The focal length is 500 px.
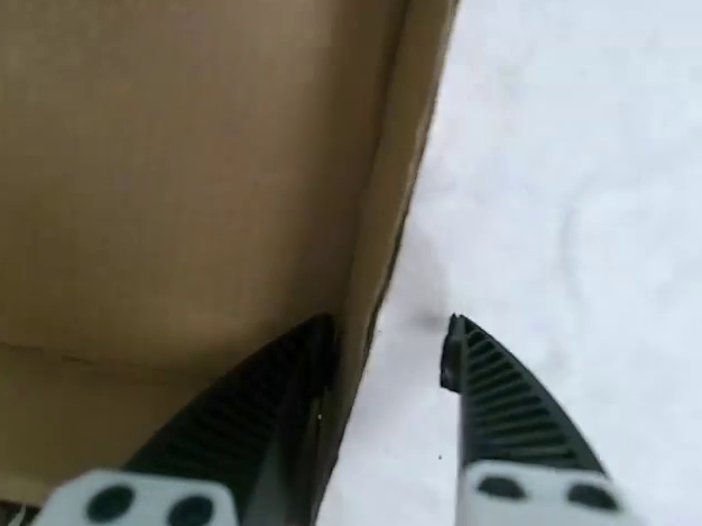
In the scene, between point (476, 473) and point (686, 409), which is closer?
point (476, 473)

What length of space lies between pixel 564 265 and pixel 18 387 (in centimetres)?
13.5

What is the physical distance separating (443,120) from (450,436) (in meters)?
0.085

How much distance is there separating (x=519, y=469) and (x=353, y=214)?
2.59 inches

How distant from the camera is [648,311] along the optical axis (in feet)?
0.408

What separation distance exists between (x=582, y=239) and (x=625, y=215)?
1.1 cm

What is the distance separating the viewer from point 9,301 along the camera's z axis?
13.0 cm

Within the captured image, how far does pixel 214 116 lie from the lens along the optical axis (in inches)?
4.52

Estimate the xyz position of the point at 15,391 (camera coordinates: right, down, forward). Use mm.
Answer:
(-80, 31, 123)

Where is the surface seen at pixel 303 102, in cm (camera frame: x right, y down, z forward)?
(-1.1, -3.6, 11.3)

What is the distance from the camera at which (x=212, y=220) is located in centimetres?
12.2

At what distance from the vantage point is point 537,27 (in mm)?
106

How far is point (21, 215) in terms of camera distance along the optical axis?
4.85 inches

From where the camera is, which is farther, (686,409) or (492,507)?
(686,409)

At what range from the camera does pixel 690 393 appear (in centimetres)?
13.1

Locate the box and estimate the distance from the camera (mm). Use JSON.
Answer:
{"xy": [399, 140], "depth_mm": 100}

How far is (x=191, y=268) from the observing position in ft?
0.415
